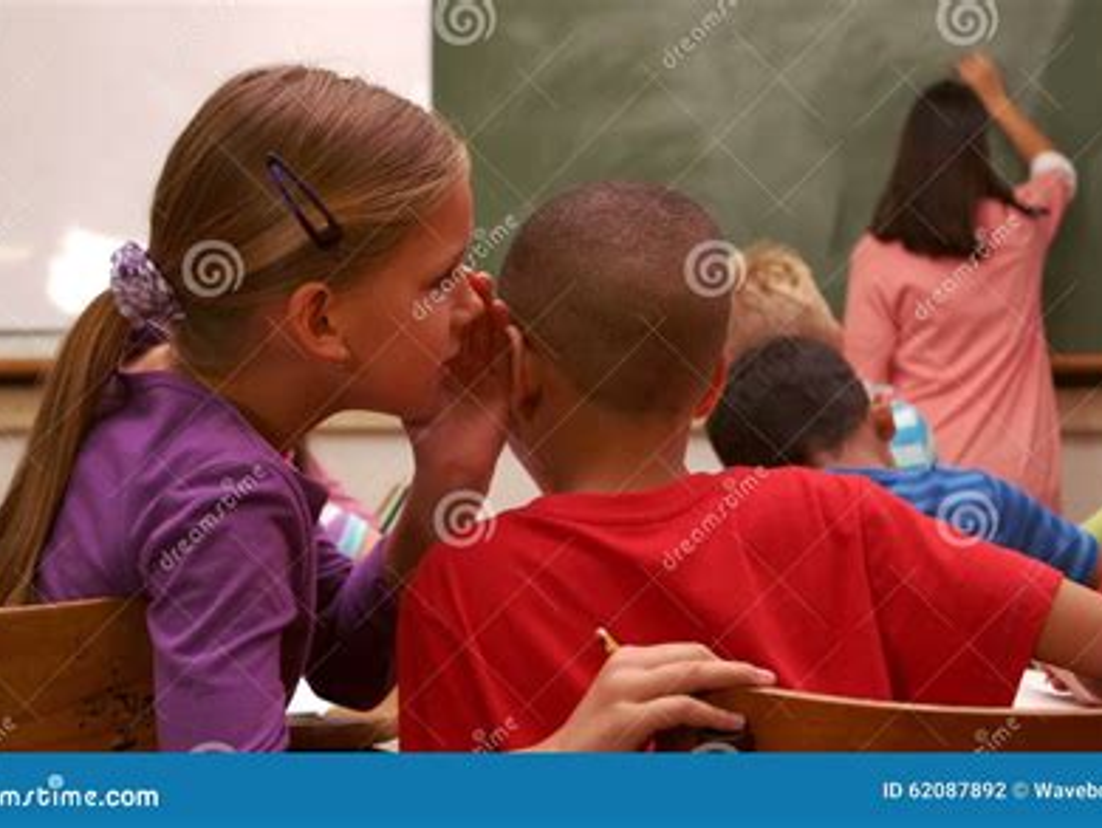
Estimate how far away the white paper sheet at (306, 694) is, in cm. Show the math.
Edges: (288, 706), (331, 706)
Physical size ≈ 4.1 cm
Size in pixels = 331 - 288 = 43 px
Focal length ≈ 2000 px
Depth = focal length · physical size / size in pixels = 2000 · 4.1 / 43 = 190.7 cm
